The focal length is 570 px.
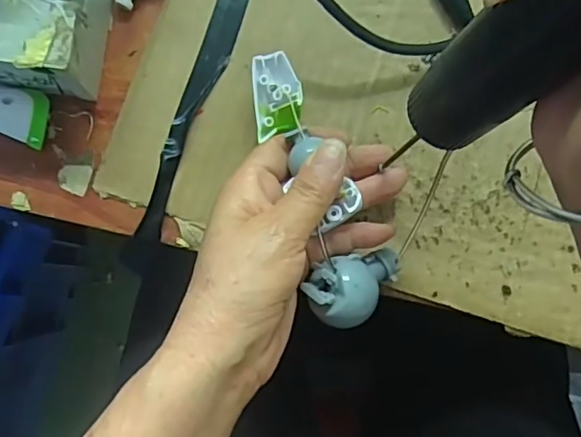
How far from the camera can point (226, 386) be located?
0.240 meters

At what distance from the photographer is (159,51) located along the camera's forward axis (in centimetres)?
31.7

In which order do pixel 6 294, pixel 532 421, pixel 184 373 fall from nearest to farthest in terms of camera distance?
pixel 184 373, pixel 532 421, pixel 6 294

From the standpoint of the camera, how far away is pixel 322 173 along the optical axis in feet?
0.874

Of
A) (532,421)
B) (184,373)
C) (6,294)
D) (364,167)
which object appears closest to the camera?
(184,373)

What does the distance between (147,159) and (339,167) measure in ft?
0.361

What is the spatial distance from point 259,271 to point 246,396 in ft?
0.193

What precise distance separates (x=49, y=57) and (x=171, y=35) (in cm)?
7.4

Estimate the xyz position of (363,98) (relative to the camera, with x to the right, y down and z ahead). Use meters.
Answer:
(0.042, -0.069, 0.325)

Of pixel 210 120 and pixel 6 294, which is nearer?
pixel 210 120

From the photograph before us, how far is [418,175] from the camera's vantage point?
0.322 meters

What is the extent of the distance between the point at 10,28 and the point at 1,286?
1.446 feet

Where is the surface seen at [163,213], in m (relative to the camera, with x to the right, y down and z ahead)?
(-0.070, -0.003, 0.310)

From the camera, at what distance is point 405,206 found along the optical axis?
0.321 meters

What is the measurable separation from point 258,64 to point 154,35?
0.068m

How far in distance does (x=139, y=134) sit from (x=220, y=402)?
0.152 metres

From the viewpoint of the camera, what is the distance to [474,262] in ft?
1.053

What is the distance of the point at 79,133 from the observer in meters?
0.314

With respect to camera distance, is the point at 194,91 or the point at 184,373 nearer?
the point at 184,373

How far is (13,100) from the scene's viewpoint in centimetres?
29.8

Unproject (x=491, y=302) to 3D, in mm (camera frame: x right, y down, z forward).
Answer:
(113, 47, 319)

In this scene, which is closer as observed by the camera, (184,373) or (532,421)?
(184,373)

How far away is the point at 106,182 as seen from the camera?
312mm
